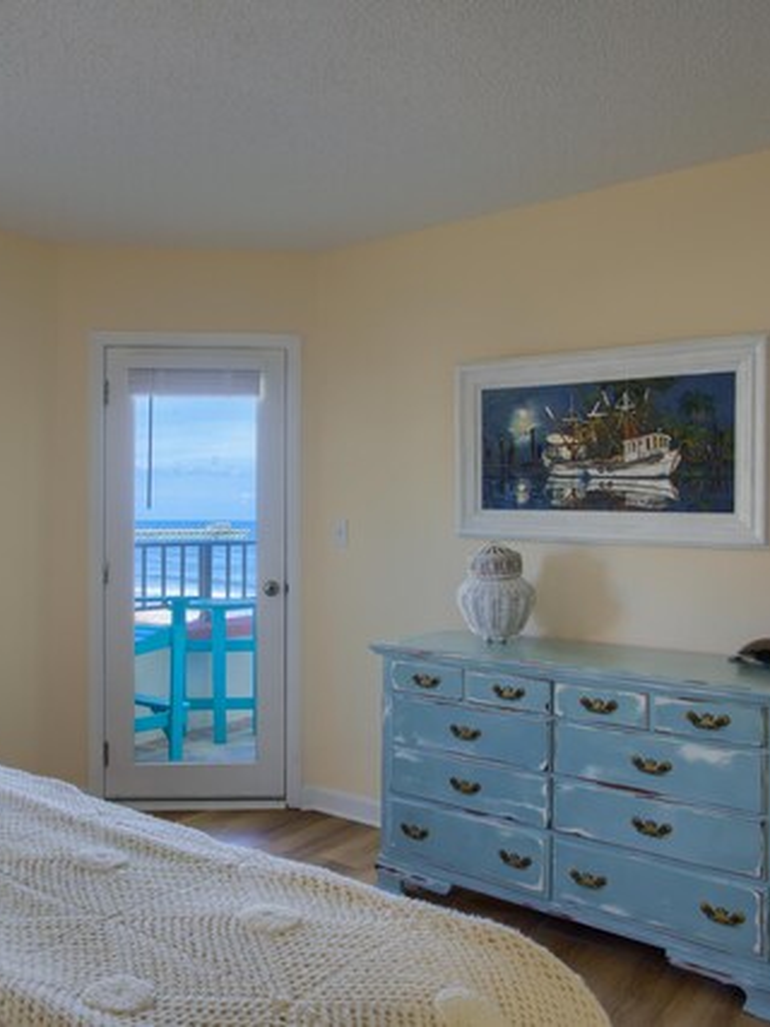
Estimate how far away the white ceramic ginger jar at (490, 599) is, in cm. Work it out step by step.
Edges: (495, 543), (495, 644)
Real span ≈ 33.7 cm
Apparent span = 644 - 543 = 101 px
Focal length ≈ 930 px
Distance = focal length × real span / apparent span = 930 × 33.7 / 101 = 310.3 cm
